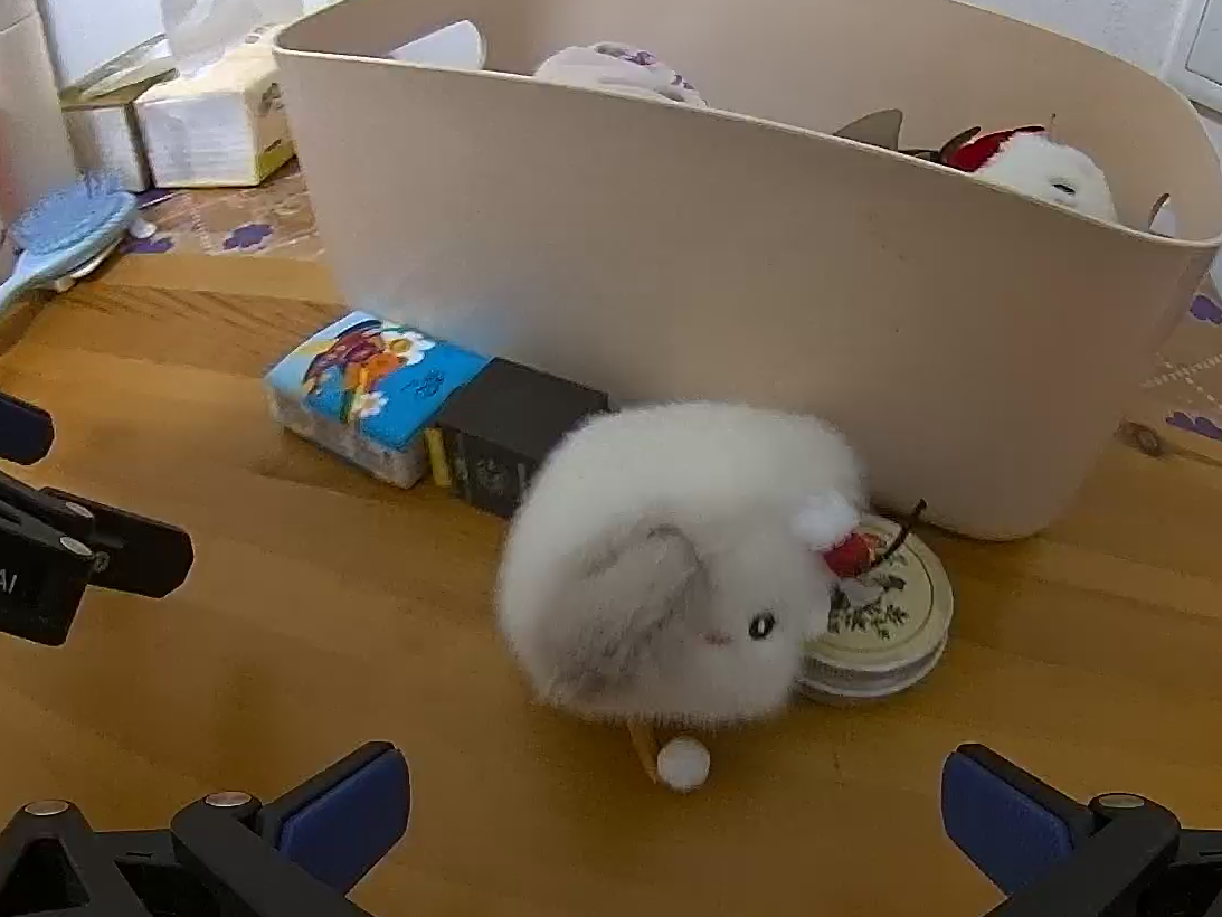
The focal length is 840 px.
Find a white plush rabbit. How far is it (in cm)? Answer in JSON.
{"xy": [682, 579], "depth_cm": 16.1}
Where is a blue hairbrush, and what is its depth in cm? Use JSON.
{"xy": [50, 249], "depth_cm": 30.6}
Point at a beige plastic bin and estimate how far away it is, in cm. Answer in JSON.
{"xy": [693, 311], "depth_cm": 20.7}
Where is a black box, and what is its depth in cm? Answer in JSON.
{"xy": [509, 440], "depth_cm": 22.1}
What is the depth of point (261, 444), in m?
0.26
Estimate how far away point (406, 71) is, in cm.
18.0
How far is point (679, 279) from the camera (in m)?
0.20
